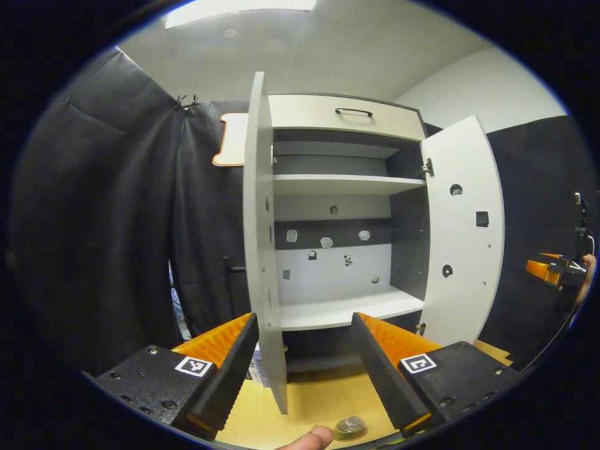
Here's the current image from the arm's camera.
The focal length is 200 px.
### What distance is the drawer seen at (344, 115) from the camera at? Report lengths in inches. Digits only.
19.7

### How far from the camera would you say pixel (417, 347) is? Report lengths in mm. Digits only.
76

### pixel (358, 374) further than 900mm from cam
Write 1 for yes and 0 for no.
0

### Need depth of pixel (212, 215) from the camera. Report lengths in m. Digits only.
0.789

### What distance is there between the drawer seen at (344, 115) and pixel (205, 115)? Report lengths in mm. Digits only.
688

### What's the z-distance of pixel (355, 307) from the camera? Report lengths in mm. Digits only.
582

